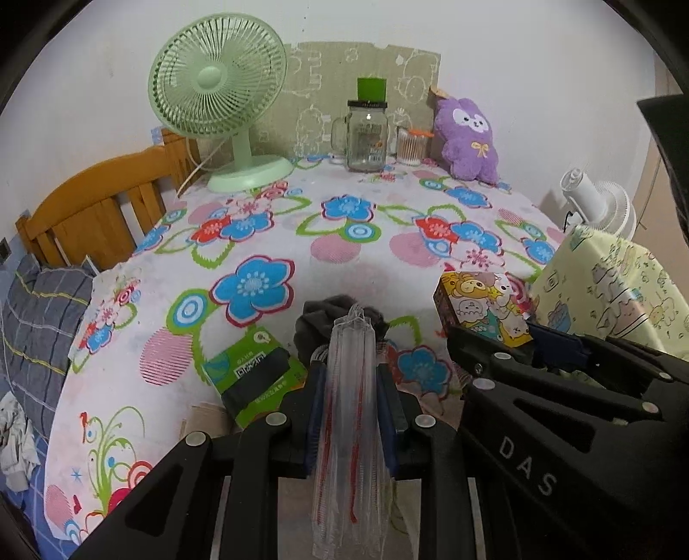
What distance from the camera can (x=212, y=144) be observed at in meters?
0.487

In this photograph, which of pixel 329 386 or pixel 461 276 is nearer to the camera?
pixel 329 386

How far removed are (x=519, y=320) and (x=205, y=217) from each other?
408mm

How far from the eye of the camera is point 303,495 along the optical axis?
0.122 metres

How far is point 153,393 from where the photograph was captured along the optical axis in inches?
6.24

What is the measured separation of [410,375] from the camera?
0.590ft

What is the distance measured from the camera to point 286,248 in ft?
0.929

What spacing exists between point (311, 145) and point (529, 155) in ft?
2.042

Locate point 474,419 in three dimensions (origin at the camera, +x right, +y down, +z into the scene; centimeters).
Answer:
(3.5, 3.3, 6.2)

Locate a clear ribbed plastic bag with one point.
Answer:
(351, 431)

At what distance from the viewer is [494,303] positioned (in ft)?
0.455

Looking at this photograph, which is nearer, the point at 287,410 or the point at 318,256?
the point at 287,410

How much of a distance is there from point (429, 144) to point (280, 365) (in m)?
0.616

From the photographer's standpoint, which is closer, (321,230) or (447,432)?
(447,432)

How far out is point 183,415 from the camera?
0.151m

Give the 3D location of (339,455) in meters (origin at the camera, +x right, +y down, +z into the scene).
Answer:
(-0.003, 0.056, 0.085)

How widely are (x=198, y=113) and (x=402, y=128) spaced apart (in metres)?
0.437

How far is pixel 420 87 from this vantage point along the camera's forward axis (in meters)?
0.443
